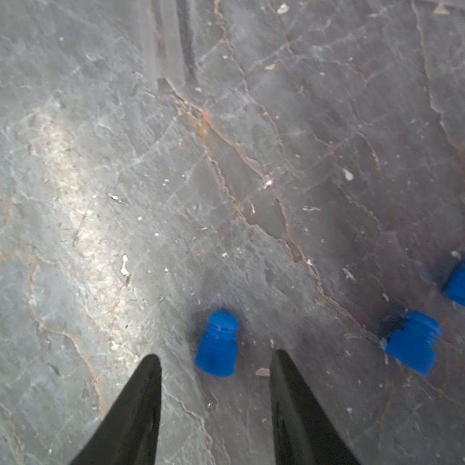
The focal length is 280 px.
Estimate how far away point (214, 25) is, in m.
0.119
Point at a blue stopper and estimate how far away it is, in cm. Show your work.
Location: (216, 354)
Opposite edges: (200, 338), (237, 347)
Size in pixels = √((237 − 200)² + (347 − 338)²) = 38 px
Actual size ≈ 1.6 cm
Distance from the camera = focal length × actual size / size in pixels = 280 × 1.6 / 38 = 11.8 cm
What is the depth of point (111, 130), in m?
0.121
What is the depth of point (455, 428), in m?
0.127
